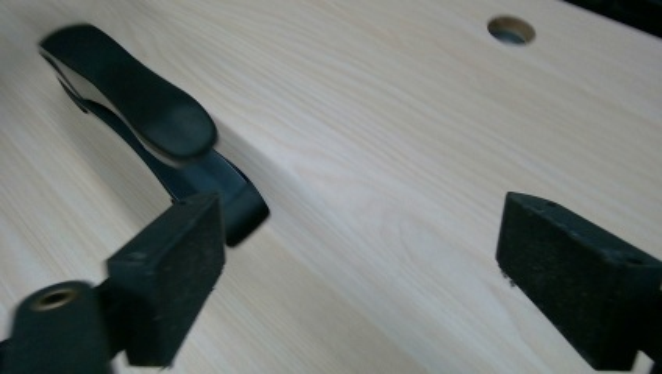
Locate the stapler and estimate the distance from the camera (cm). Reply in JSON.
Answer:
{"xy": [147, 109], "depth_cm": 17.4}

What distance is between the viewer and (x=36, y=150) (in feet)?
0.908

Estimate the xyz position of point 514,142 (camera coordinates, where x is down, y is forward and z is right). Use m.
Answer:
(-0.037, 0.282, 0.154)

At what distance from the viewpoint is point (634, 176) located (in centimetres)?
26.6

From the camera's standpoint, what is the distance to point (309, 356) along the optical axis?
204 mm

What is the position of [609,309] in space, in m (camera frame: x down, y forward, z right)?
(0.023, 0.063, 0.052)

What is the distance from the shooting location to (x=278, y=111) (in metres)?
0.298

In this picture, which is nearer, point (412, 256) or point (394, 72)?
point (412, 256)

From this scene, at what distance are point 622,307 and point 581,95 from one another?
32.2 cm

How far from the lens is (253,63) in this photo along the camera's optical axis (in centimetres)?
32.8

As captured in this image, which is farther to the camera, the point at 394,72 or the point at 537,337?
the point at 394,72

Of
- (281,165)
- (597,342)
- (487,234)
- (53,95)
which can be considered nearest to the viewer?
(597,342)

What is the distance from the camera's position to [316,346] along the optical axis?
0.206 meters

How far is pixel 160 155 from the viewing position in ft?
0.548

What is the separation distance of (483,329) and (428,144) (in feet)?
0.471

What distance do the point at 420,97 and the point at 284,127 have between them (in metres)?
0.125

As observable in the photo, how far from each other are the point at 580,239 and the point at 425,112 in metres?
0.242

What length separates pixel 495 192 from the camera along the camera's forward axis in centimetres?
25.9
